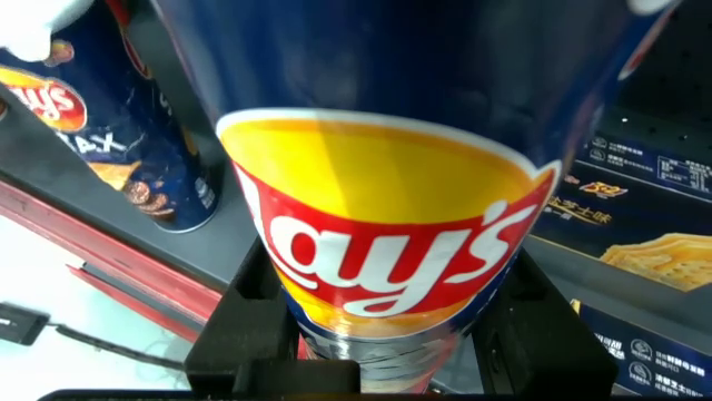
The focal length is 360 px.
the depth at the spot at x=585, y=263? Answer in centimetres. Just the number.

29.9

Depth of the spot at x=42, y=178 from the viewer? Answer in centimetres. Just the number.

40.3

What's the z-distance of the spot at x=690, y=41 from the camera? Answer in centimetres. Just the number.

29.7

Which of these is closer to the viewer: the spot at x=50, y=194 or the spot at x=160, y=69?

spot at x=50, y=194

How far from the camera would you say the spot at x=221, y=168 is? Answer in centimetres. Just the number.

39.2

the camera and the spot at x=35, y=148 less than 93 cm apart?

yes

